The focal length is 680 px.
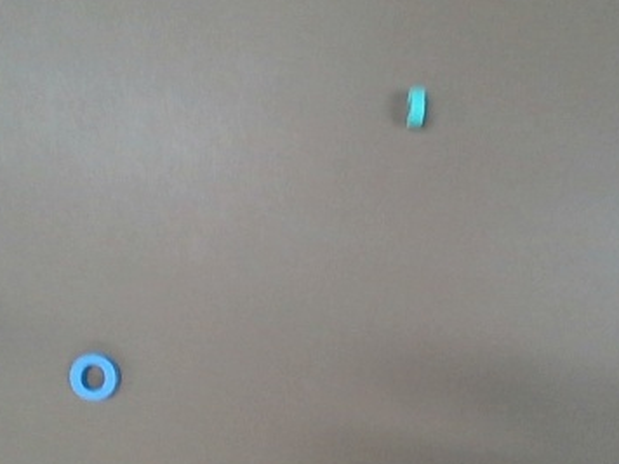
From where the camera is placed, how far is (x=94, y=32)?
0.468 m

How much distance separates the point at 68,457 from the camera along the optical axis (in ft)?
1.518

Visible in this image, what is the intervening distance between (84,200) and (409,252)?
0.741ft

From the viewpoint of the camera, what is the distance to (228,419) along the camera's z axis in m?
0.461

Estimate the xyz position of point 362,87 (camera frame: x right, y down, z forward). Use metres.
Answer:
(0.036, -0.097, 0.464)

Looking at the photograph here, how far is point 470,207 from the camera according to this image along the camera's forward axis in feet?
1.514

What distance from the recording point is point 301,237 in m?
0.463

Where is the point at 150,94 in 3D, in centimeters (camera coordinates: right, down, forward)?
(-10.8, -9.3, 46.6)

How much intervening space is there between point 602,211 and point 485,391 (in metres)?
0.147

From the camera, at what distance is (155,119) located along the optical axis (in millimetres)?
466

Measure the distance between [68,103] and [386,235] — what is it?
0.236 m

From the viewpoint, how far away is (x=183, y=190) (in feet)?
1.526

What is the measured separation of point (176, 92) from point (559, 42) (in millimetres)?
262

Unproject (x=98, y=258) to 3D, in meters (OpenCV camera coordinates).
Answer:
(-0.146, 0.018, 0.465)

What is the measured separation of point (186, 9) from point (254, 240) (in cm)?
16.3

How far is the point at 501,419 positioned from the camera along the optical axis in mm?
458

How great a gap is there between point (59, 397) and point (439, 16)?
36.9cm

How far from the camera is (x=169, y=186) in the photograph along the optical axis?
18.32 inches
